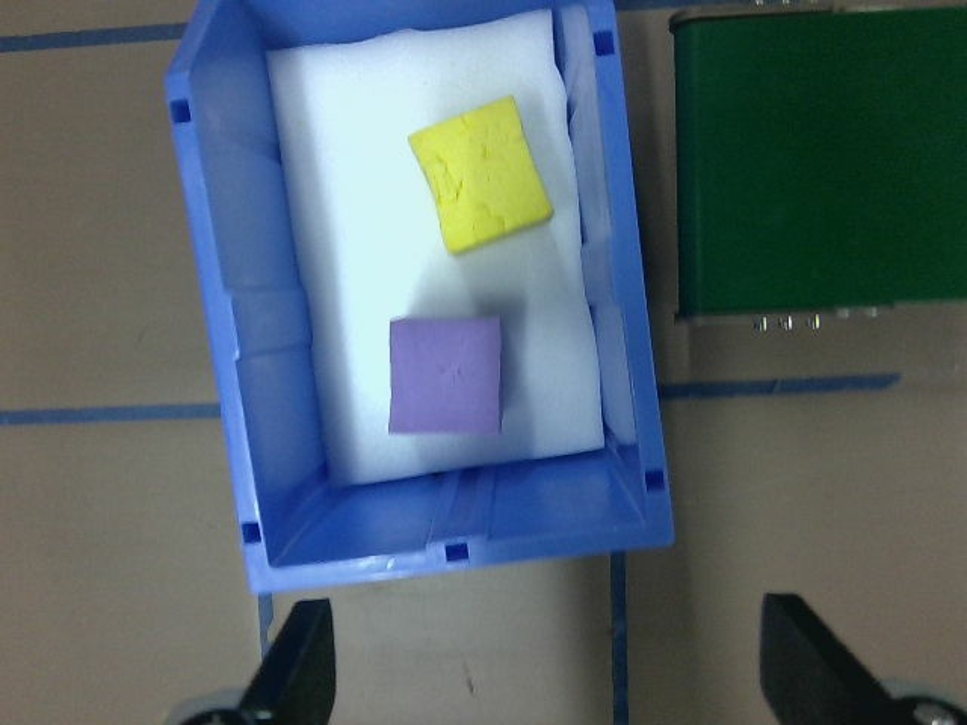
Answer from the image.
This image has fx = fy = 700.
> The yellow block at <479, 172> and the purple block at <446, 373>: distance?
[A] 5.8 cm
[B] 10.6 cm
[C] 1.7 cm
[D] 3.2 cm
B
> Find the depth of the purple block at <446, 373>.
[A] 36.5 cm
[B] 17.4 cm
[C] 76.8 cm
A
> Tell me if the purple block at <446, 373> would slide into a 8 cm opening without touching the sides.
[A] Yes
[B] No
A
